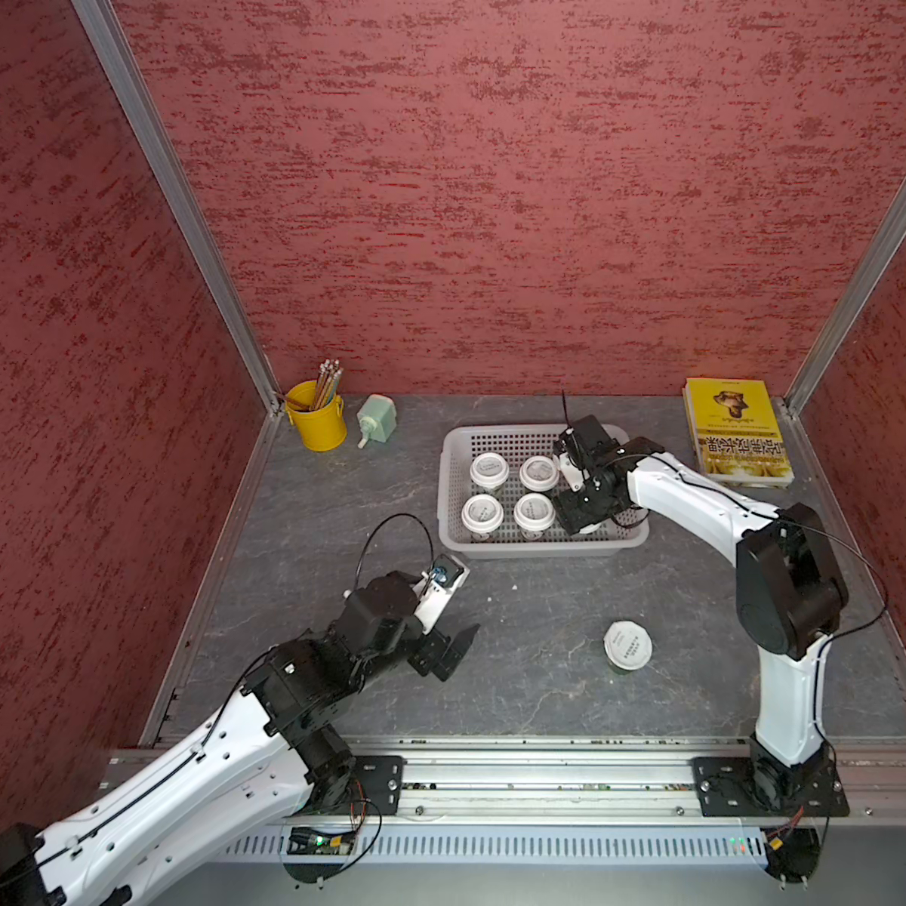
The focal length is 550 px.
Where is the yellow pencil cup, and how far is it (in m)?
(322, 429), 1.105 m
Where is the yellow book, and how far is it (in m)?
(734, 427), 1.134 m
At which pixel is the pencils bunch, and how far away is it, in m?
(328, 376), 1.042 m
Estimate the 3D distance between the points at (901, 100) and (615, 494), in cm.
73.0
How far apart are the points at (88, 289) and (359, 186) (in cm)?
41.8
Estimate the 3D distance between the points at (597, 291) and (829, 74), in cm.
45.9
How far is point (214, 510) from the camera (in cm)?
104.1
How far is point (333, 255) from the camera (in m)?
0.998
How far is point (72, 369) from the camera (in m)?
0.701
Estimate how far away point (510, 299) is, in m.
1.064
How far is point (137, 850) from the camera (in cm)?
44.3
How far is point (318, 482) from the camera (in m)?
1.086
